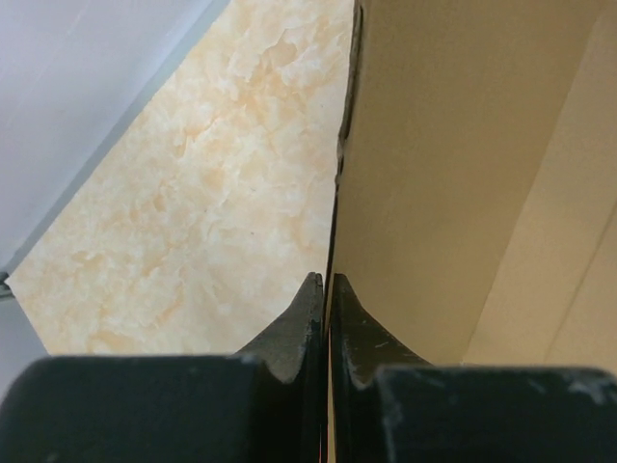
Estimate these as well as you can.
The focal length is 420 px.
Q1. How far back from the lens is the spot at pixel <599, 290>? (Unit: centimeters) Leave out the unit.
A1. 26.5

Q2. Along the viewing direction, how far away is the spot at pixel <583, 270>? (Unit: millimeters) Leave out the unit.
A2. 267

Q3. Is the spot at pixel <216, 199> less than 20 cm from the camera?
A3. nope

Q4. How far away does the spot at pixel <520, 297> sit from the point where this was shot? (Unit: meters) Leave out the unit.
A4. 0.287

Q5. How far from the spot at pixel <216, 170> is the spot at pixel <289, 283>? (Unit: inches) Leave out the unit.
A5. 5.4

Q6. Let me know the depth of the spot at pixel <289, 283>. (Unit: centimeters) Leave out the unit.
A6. 39.8

